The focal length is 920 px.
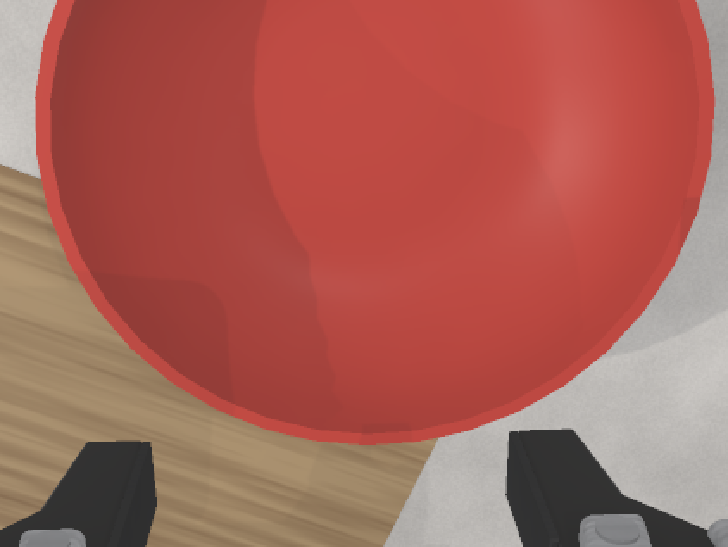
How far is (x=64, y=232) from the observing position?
186mm

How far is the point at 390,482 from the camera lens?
256 mm

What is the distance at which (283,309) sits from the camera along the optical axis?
222 millimetres

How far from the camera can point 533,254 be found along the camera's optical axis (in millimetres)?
217

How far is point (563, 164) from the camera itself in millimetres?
212

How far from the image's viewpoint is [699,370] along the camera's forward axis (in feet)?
0.80

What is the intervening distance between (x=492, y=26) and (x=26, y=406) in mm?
155

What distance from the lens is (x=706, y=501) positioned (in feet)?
0.86

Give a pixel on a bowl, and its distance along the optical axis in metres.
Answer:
[375,126], 0.213 metres

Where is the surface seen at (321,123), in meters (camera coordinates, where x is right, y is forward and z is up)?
(-0.010, 0.213, 0.035)

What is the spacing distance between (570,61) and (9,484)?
0.609 feet

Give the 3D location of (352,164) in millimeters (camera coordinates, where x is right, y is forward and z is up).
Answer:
(-3, 217, 26)

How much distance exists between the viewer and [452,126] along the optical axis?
8.42 inches
